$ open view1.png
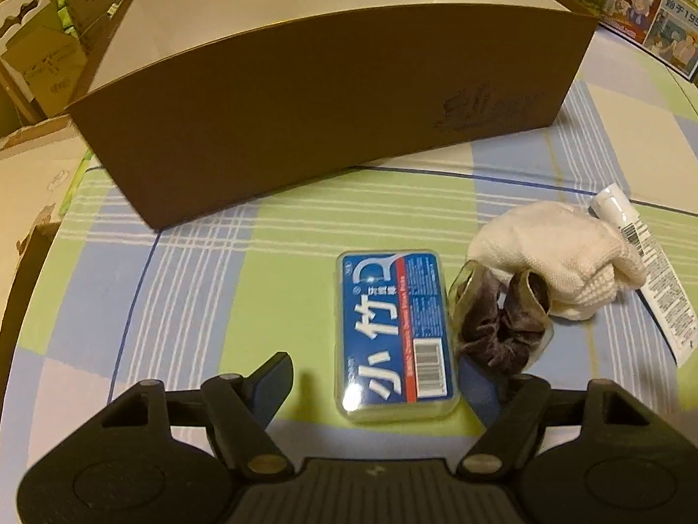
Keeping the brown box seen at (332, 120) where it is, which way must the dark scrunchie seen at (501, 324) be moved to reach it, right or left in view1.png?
left
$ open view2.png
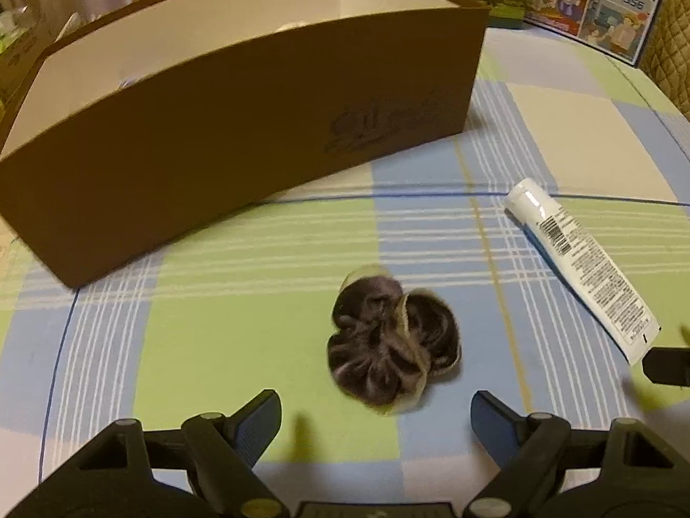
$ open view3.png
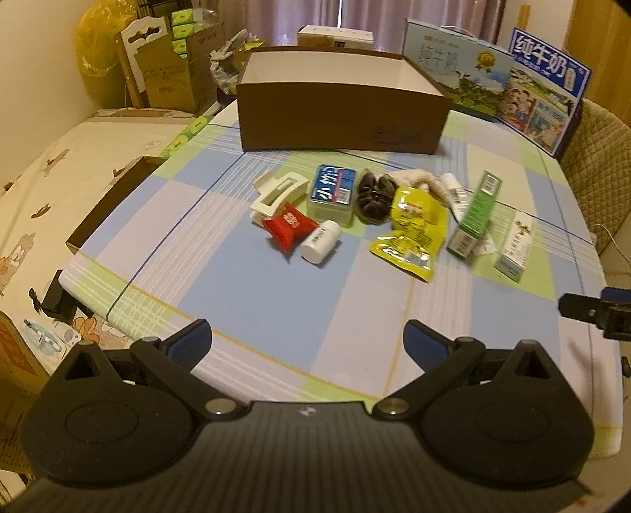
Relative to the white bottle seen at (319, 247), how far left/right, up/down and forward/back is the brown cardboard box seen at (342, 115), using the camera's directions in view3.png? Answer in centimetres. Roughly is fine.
right by 4 centimetres, up by 20 centimetres and forward by 11 centimetres
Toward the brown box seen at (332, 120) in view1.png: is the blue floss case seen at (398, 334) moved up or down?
up
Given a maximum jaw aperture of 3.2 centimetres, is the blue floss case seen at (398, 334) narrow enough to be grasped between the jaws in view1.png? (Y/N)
N
